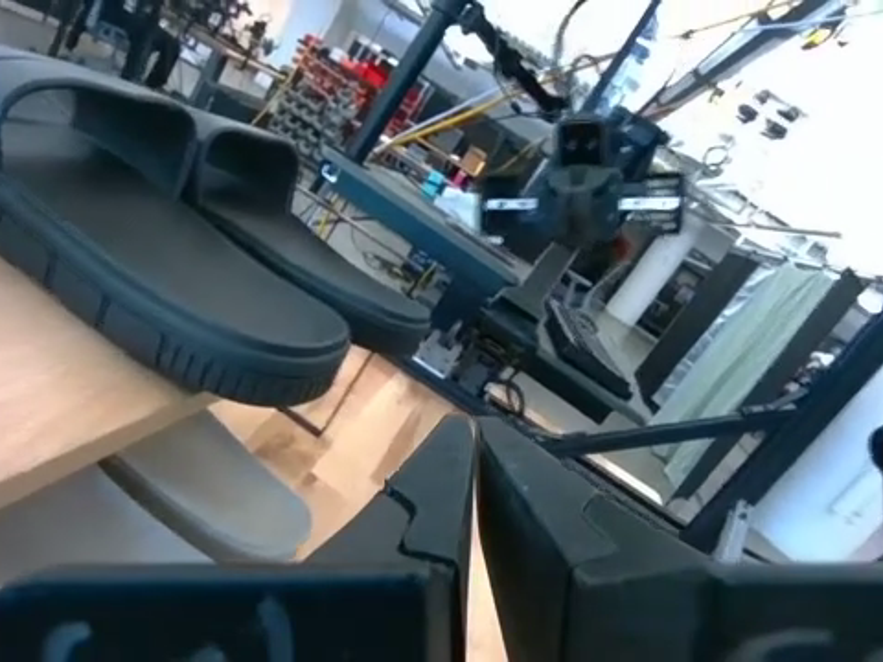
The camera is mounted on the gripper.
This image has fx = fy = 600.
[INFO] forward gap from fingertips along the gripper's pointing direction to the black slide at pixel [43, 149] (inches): 6.9
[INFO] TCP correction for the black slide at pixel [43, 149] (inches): left by 6.9, then up by 1.7
